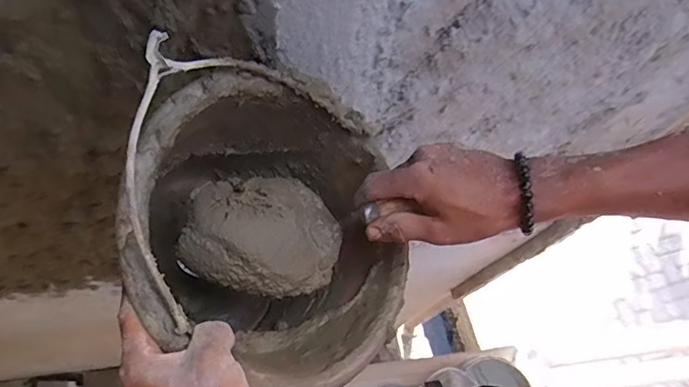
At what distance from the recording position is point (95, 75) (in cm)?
46.3

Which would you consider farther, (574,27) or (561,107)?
(561,107)

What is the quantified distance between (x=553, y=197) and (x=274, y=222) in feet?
0.68

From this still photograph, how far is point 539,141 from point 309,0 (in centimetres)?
53.4

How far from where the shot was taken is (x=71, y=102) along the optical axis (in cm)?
49.9

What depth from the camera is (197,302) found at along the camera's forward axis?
461 mm

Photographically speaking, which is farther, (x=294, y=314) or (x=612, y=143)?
(x=612, y=143)

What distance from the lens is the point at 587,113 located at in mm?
771

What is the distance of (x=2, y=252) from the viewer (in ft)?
2.78

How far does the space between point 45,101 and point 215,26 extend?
20.4 cm

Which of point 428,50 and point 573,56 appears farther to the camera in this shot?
point 573,56

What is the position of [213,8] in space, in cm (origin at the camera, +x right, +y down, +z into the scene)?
(-10.9, -15.0, 41.5)

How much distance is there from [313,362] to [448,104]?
15.46 inches

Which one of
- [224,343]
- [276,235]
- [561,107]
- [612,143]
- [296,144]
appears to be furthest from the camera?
[612,143]

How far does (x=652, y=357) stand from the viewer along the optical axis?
4.831 ft

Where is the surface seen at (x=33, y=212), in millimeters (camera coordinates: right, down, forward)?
(-472, 29, 730)

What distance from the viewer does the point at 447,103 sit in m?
0.66

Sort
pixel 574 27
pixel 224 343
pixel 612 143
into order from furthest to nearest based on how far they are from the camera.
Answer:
1. pixel 612 143
2. pixel 574 27
3. pixel 224 343

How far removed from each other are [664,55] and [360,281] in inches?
19.29

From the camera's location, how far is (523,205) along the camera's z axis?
1.228 feet

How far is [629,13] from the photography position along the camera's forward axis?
565mm

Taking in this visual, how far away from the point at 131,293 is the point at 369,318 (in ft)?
0.68

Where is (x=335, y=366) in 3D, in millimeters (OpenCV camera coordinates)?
(-9, 135, 387)
